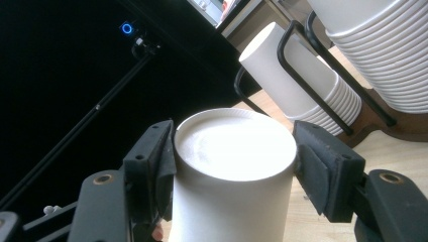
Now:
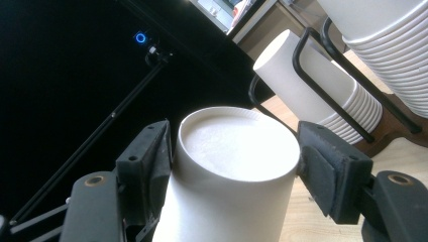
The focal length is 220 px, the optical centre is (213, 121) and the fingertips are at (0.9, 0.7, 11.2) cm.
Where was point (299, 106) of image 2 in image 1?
[283, 99]
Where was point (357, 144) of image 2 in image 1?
[338, 136]
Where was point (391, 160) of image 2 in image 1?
[367, 152]
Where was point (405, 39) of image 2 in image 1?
[384, 33]
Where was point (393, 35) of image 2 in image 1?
[373, 29]
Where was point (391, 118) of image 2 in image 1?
[369, 111]
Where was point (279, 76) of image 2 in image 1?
[264, 68]
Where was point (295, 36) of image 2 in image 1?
[280, 29]
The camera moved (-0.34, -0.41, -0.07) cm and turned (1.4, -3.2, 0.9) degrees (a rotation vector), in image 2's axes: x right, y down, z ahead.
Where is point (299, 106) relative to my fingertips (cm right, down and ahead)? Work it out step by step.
In image 1: (283, 99)
Lens distortion: small
Without the rotation = (283, 99) rotated by (-1.4, 3.2, -0.9) degrees = (296, 103)
Shift in x = 296 - 299 = -3 px, too small to triangulate
Depth ≈ 23.5 cm
Right of the camera = (x - centre x) * depth / focal length = (299 - 213) * 23.5 / 220 = 9.2 cm
Down from the camera = (y - centre y) * depth / focal length = (106 - 121) * 23.5 / 220 = -1.6 cm
From the fingertips = (right, down, depth) - fingertips = (9.2, -1.6, 23.5) - (0.9, 0.7, 11.2) = (8.3, -2.3, 12.3) cm
Between the fingers? no
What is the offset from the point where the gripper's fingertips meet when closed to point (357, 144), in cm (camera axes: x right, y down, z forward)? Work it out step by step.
In image 1: (338, 136)
Lens distortion: small
Without the rotation = (338, 136) rotated by (-1.4, 3.2, -0.9) degrees = (355, 140)
Shift in y = 140 - 144 = -4 px, too small to triangulate
Depth ≈ 23.1 cm
Right of the camera ≈ 15.3 cm
Down from the camera ≈ 2.5 cm
From the fingertips = (right, down, depth) - fingertips = (15.3, 2.5, 23.1) - (0.9, 0.7, 11.2) = (14.4, 1.8, 11.9) cm
Between the fingers? no
